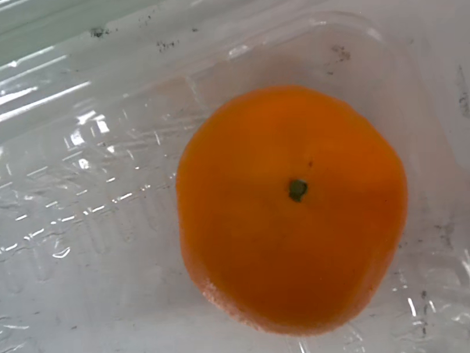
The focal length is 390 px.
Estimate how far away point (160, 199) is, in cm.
16.2
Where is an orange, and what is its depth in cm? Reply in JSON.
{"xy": [289, 180], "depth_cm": 10.8}
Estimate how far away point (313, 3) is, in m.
0.170
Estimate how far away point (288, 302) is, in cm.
10.7
